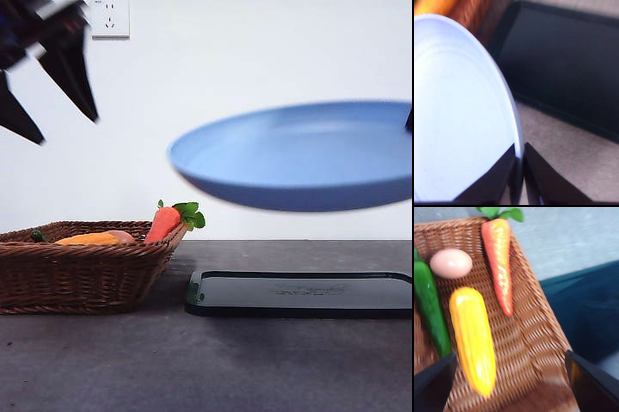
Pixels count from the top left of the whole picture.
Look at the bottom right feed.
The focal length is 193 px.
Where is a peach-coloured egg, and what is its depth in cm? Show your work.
Pixel: (451, 263)
Endpoints: (430, 263), (472, 263)
Size in the image = 472 - 430 = 42 px
True size ≈ 6.1 cm
Depth = focal length × true size / size in the image = 193 × 6.1 / 42 = 28.0 cm
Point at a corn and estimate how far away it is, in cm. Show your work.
Pixel: (473, 337)
Endpoints: (457, 346), (492, 339)
Size in the image = √((492 - 457)² + (346 - 339)²) = 36 px
True size ≈ 4.5 cm
Depth = focal length × true size / size in the image = 193 × 4.5 / 36 = 24.1 cm
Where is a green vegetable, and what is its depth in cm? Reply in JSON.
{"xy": [429, 307], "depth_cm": 25.9}
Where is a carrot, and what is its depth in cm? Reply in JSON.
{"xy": [498, 258], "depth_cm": 28.7}
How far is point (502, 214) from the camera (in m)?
0.290
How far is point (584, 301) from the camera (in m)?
0.368
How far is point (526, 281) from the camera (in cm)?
28.9
